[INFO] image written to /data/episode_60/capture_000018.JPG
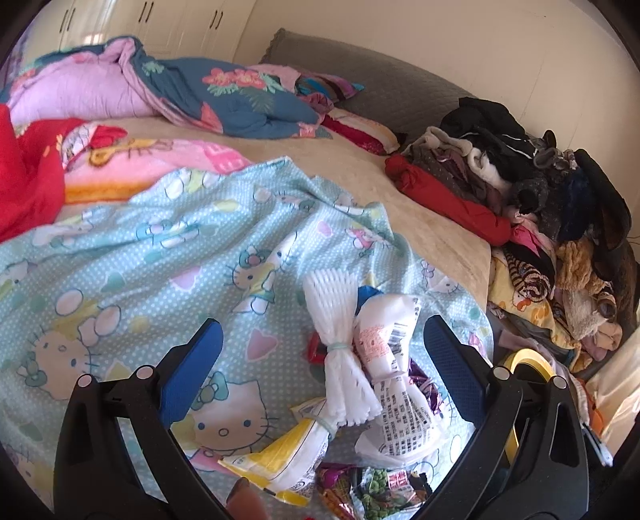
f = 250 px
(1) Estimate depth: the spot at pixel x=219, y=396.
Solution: It's 15.8 centimeters away.
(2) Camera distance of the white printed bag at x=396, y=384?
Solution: Looks like 16.5 centimeters.
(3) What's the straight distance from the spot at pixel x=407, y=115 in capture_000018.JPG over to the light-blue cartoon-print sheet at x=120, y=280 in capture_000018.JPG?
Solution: Around 154.1 centimeters, point to point.
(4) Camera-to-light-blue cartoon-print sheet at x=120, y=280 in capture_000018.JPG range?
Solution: About 19.2 centimeters from the camera.
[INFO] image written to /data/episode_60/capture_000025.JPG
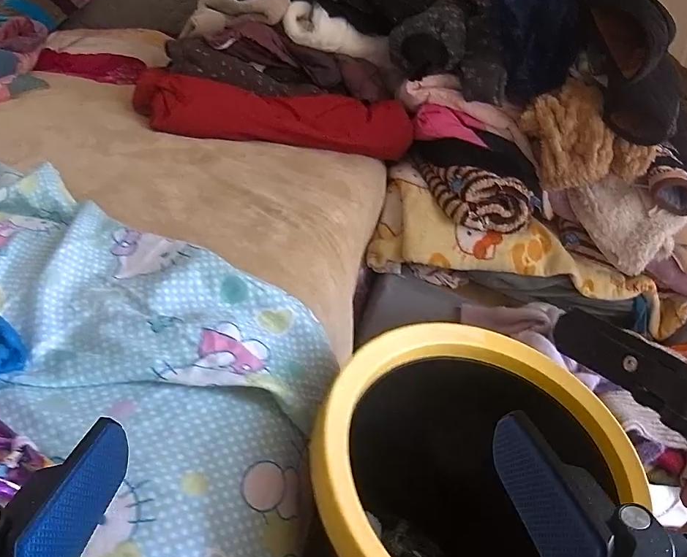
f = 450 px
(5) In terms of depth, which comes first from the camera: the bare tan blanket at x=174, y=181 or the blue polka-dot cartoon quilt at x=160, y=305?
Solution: The blue polka-dot cartoon quilt is nearer.
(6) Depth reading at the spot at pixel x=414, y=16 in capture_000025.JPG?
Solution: It's roughly 77.0 centimeters from the lens.
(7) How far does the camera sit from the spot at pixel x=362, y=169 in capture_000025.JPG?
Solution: 81.0 centimeters.
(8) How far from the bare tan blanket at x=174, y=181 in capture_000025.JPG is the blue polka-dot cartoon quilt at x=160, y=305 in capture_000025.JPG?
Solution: Around 29.5 centimeters, point to point.
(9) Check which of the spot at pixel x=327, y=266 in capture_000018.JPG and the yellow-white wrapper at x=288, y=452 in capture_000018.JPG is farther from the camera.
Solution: Looks like the spot at pixel x=327, y=266 in capture_000018.JPG.
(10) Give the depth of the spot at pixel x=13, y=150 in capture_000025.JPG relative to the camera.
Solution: That's 52.7 centimeters.
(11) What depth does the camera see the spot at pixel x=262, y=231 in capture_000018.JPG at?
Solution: Estimated at 30.7 centimeters.
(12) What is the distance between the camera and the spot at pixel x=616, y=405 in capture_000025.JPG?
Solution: 53.7 centimeters.
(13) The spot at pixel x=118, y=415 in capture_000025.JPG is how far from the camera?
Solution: Roughly 23.9 centimeters from the viewpoint.
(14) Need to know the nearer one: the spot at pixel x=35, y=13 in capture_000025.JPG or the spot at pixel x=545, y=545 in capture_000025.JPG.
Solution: Pretty sure it's the spot at pixel x=545, y=545 in capture_000025.JPG.
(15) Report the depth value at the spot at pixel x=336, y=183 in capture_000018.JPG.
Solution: Somewhere near 61.3 centimeters.
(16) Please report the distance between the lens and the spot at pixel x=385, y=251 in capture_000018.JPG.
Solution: 40.3 centimeters from the camera.
